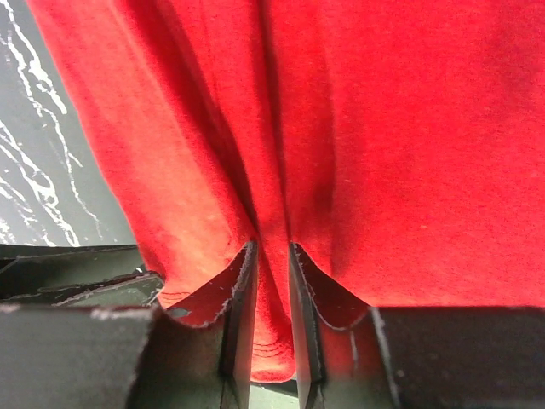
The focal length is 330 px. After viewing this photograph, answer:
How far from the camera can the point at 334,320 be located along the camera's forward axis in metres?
0.07

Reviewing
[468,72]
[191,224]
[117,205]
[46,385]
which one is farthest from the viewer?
[117,205]

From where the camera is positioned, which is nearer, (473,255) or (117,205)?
(473,255)

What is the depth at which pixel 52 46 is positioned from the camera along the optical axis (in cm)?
14.4

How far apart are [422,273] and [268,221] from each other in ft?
0.21

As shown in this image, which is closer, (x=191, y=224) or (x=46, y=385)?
(x=46, y=385)

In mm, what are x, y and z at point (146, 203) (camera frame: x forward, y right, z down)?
(177, -69, -3)

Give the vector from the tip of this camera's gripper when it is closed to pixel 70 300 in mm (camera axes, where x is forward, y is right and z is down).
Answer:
(4, -94, 24)

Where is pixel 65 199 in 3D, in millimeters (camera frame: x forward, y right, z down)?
(218, -139, -6)

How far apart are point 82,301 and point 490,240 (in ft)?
0.57

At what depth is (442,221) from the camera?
115mm

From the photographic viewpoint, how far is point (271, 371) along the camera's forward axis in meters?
0.18

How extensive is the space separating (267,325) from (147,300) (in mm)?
71

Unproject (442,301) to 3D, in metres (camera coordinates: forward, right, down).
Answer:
(0.129, 0.065, 0.036)

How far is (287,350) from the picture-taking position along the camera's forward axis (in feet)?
0.56

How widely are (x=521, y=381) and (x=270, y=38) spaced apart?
10.9cm

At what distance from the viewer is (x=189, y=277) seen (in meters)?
0.19

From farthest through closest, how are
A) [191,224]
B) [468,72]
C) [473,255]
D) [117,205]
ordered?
[117,205], [191,224], [473,255], [468,72]

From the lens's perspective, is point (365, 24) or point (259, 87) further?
point (259, 87)

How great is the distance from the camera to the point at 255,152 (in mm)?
130

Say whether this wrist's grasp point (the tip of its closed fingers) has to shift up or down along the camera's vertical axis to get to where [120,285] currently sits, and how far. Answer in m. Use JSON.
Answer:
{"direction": "down", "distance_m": 0.021}

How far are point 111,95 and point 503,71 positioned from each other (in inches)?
5.84

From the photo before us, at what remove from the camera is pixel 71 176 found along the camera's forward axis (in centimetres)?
20.2

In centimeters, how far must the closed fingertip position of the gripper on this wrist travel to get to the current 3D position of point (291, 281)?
1.7

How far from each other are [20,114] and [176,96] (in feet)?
0.41

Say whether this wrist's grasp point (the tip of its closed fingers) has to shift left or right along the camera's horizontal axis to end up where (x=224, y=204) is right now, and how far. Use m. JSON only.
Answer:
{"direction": "left", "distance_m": 0.021}

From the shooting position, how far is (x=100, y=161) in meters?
0.17
